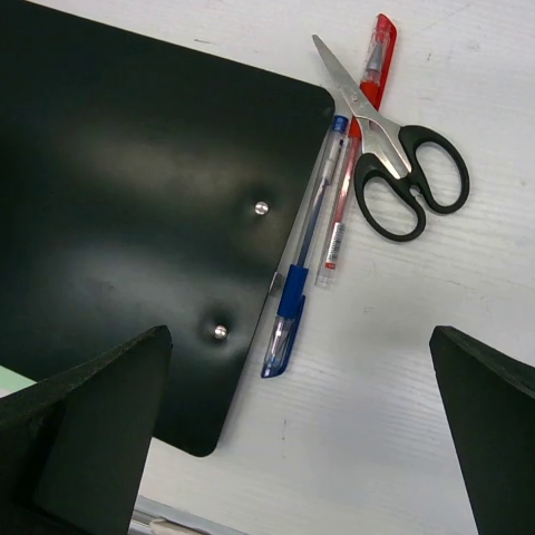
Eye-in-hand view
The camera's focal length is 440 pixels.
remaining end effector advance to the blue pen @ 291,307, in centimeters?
6.3
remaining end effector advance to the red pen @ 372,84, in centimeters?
14.4
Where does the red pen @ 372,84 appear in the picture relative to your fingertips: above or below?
above
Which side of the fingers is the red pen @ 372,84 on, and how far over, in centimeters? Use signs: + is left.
-3.9
